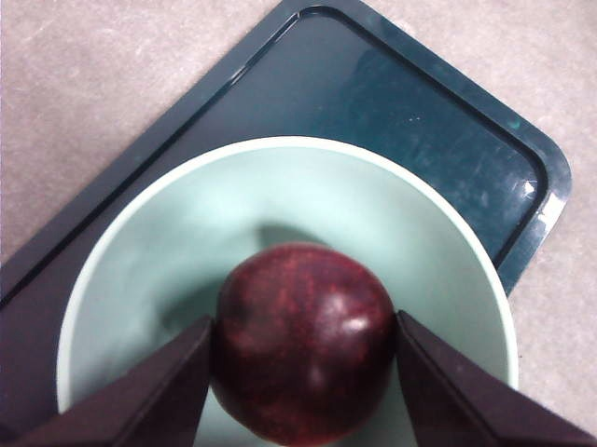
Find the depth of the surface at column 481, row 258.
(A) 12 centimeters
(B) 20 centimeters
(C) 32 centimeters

A

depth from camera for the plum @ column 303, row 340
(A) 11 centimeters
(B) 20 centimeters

A

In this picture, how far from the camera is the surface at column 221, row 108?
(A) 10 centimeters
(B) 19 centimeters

B

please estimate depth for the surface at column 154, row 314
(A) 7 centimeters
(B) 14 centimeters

B

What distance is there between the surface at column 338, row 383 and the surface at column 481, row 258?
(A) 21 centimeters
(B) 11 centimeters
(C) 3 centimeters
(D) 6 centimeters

D

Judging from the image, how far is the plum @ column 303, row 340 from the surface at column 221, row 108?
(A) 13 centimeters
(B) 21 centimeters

A

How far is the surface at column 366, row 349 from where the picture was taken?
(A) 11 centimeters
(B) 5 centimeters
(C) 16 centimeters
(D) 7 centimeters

A

